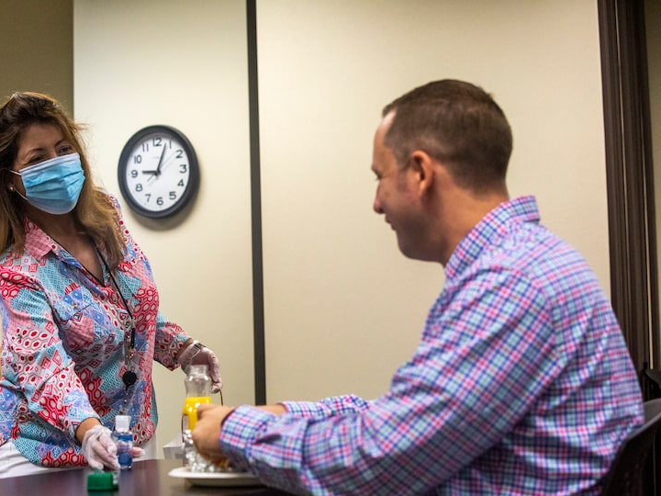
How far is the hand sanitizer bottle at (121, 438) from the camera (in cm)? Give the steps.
Endpoints: (122, 414), (122, 468)
True size ≈ 11.3 cm
Size in pixels = 468 - 414 = 54 px
Focal length ≈ 900 px
Depth = focal length * true size / size in pixels = 900 * 11.3 / 54 = 188.3 cm
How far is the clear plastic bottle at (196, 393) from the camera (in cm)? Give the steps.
Endpoints: (196, 365), (192, 430)
True size ≈ 13.5 cm
Size in pixels = sqrt((196 - 192)^2 + (430 - 365)^2) = 65 px
Depth = focal length * true size / size in pixels = 900 * 13.5 / 65 = 186.9 cm
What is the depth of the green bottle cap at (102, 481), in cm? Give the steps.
Endpoints: (86, 481), (118, 481)
True size ≈ 5.7 cm
Size in pixels = 118 - 86 = 32 px
Depth = focal length * true size / size in pixels = 900 * 5.7 / 32 = 160.3 cm
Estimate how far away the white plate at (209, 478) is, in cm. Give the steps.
Endpoints: (168, 474), (260, 483)
True size ≈ 15.8 cm
Size in pixels = sqrt((260 - 168)^2 + (483 - 474)^2) = 92 px
Depth = focal length * true size / size in pixels = 900 * 15.8 / 92 = 154.6 cm
